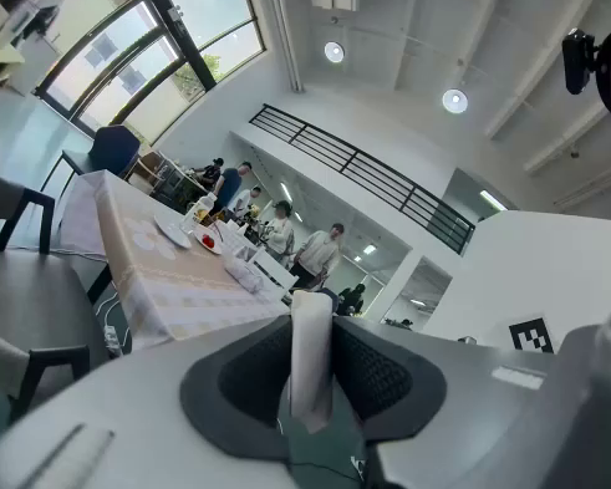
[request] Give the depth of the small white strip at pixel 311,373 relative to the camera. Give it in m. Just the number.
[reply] 0.10
